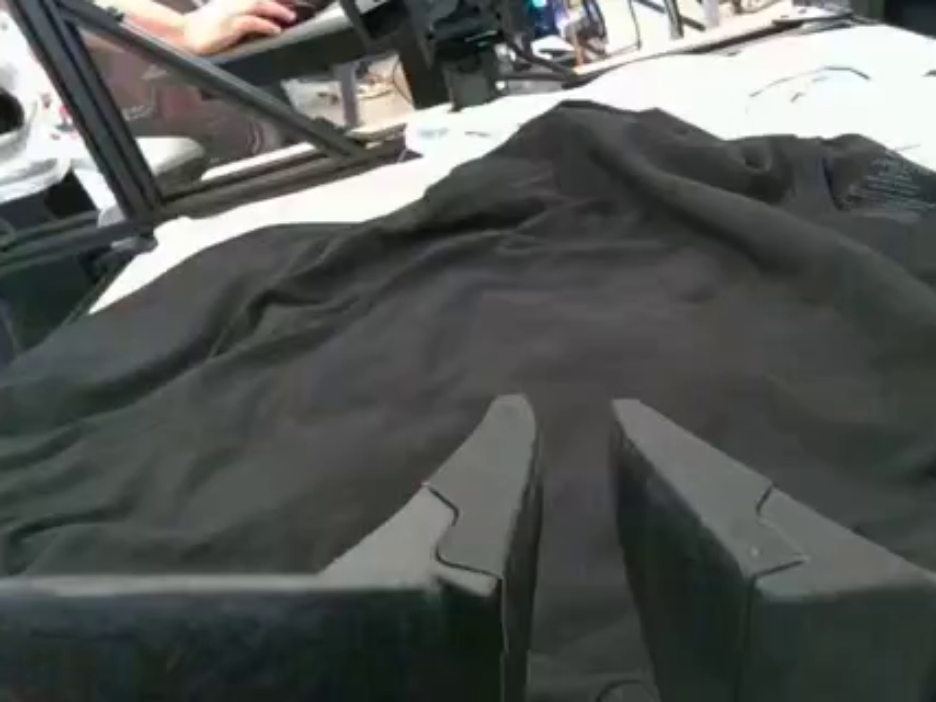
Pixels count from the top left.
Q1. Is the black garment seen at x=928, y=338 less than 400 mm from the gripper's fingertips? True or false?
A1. true

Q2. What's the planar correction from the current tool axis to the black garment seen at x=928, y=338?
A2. right 154 mm, down 54 mm

